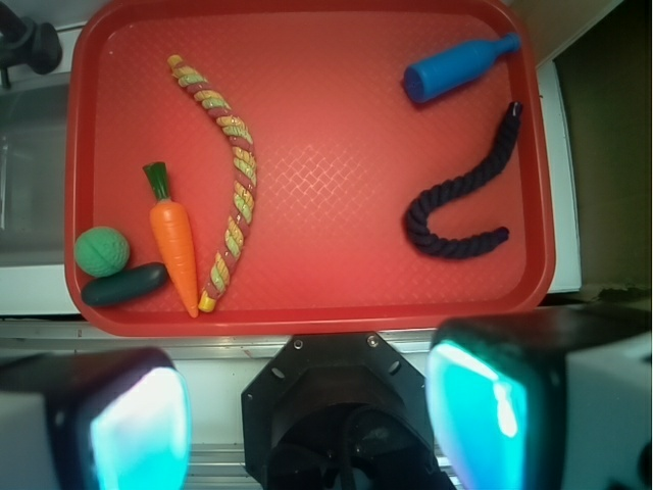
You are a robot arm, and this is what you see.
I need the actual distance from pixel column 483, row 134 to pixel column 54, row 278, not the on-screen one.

That's roughly 0.41 meters.

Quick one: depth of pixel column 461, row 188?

Roughly 0.29 meters from the viewpoint.

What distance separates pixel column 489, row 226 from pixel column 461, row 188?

0.04 meters or so.

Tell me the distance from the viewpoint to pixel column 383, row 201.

I'd estimate 0.29 meters.

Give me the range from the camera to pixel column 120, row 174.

Around 0.29 meters.

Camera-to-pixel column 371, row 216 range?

Estimated at 0.29 meters.

